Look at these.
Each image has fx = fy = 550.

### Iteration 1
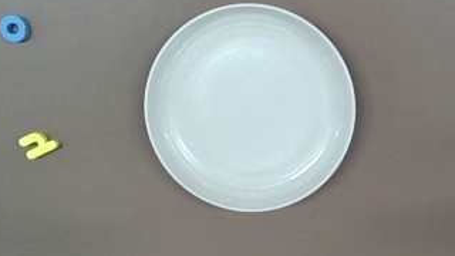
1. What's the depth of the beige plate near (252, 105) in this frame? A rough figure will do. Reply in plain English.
It's roughly 54 cm from the lens.

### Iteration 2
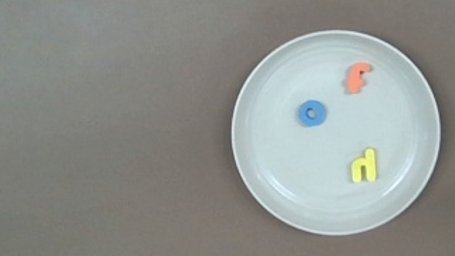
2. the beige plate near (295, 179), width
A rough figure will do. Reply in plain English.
It's about 20 cm across.
